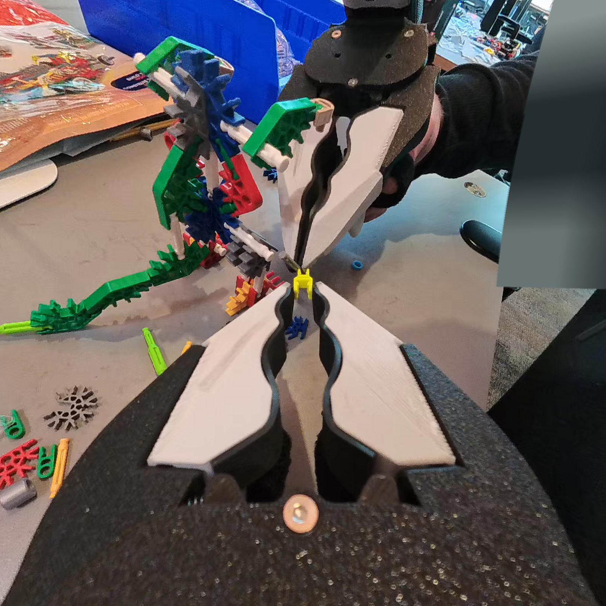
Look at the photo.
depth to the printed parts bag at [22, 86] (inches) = 12
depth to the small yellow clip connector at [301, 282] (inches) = 6
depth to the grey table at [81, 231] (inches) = 9
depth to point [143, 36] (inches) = 15
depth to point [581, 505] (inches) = 5
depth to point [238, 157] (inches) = 5
